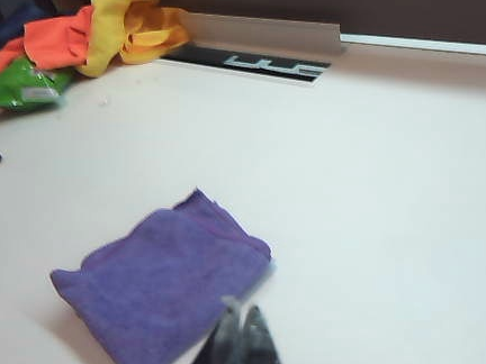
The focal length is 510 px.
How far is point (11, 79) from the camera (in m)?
0.845
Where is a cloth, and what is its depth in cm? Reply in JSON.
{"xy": [164, 280], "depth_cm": 47.4}
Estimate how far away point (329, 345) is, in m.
0.401
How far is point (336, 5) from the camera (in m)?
0.811
